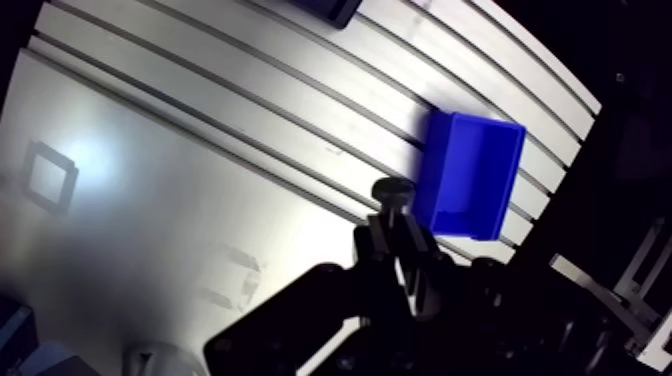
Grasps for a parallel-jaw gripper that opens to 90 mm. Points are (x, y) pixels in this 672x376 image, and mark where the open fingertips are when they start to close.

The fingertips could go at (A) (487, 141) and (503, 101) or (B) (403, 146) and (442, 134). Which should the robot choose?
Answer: A

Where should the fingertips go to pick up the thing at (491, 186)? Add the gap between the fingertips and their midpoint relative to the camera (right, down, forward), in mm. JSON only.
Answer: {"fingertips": [[413, 184], [450, 172]], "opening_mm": 50, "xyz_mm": [134, -17, 454]}

